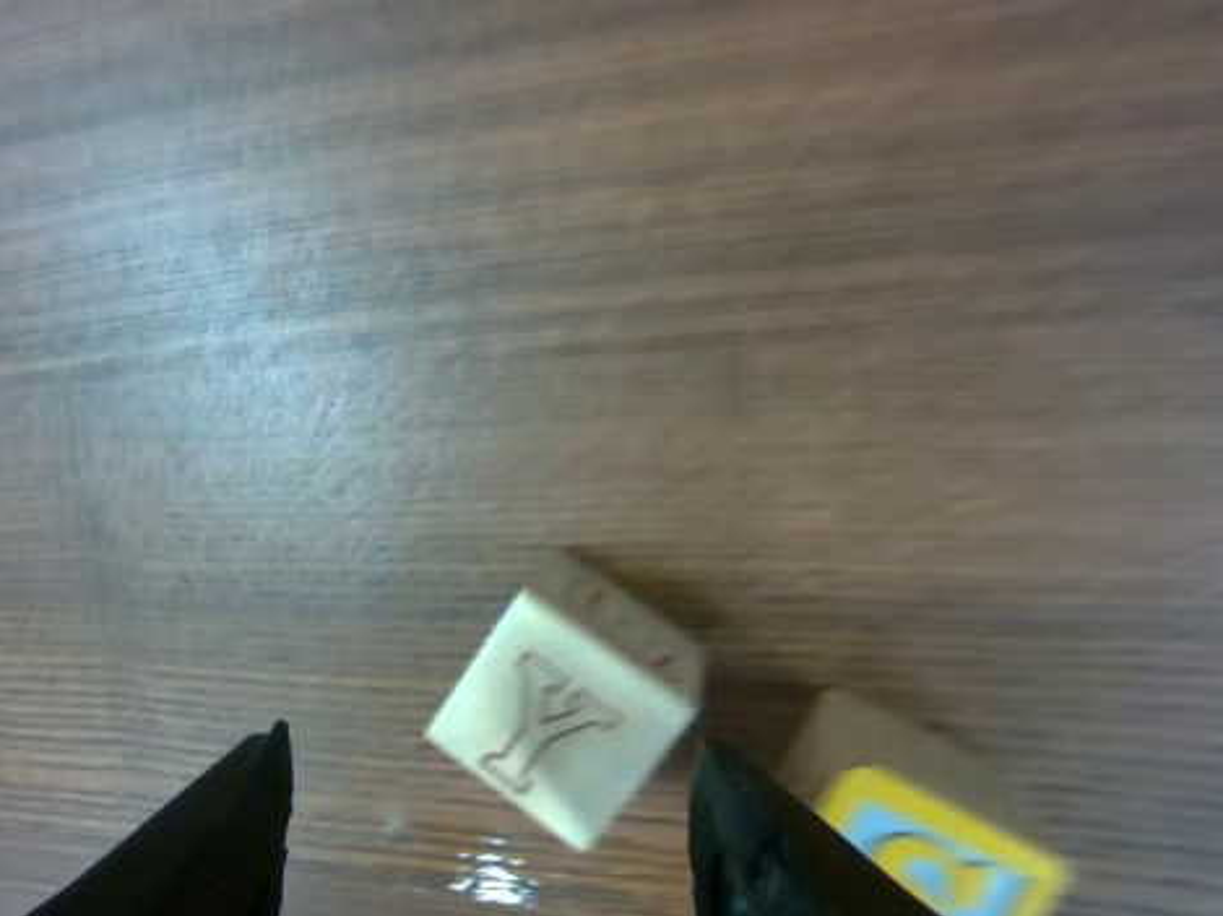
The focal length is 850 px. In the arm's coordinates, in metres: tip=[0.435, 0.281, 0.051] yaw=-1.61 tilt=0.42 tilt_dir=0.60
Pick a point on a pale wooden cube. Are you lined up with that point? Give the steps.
Pale wooden cube: at (568, 711)
Spot straight below the gripper: (547, 673)
Error right in the picture ≈ 0.003 m
Error up in the picture ≈ -0.006 m
Picture right, in the arm's axes = (cos(yaw), sin(yaw)) = (cos(-1.61), sin(-1.61)) = (-0.039, -0.999)
Picture up, in the arm's axes = (-sin(yaw), cos(yaw)) = (0.999, -0.039)
Move = error right * picture right + error up * picture up = 0.003 * (-0.039, -0.999) + (-0.006) * (0.999, -0.039) = (-0.006, -0.003) m
Target = tip + move = (0.435, 0.281) + (-0.006, -0.003) = (0.429, 0.278) m
Length of the move = sqrt((-0.006)^2 + (-0.003)^2) = 0.007 m
Lined up (within 0.02 m)? 0.007 < 0.02, so yes
